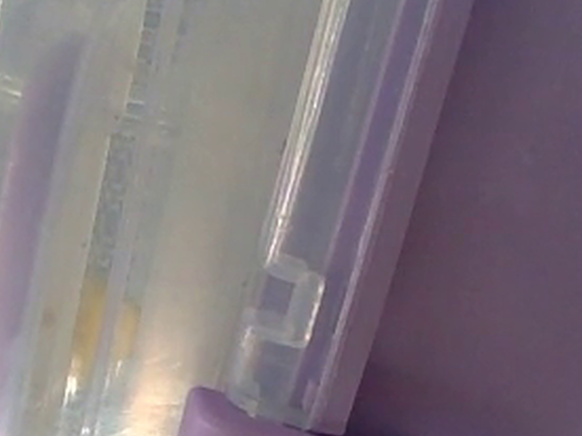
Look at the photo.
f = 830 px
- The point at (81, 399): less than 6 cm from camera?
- no
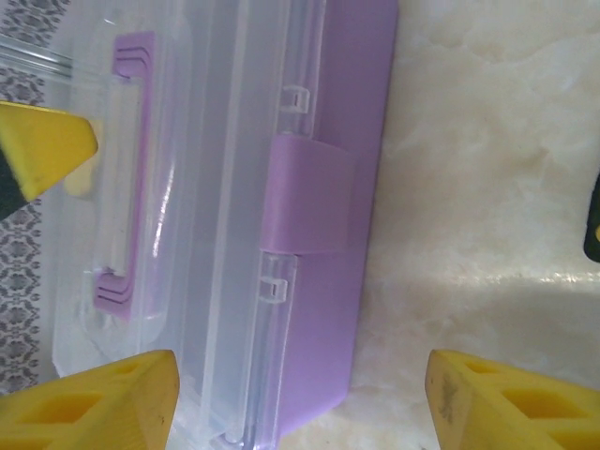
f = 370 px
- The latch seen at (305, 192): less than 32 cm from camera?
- yes
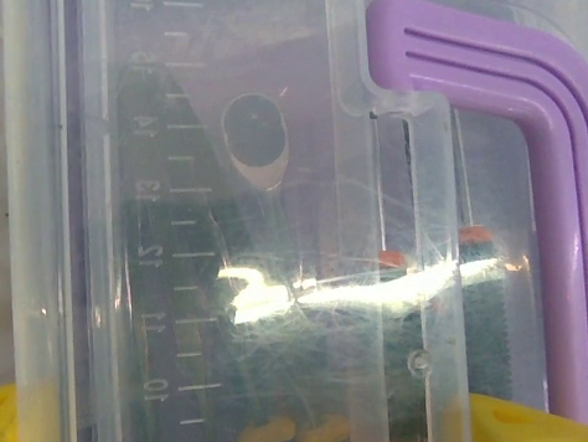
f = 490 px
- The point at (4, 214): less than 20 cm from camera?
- yes
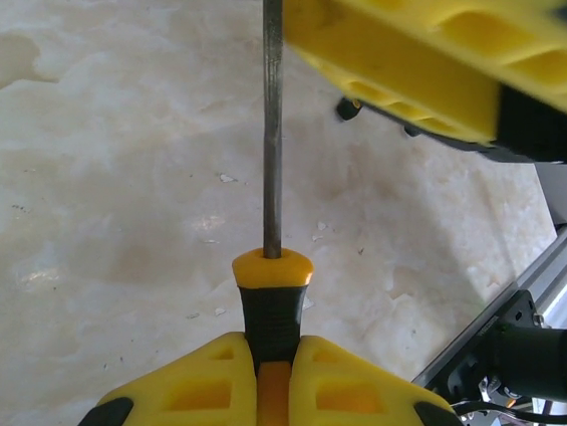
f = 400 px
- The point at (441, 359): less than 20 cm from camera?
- no
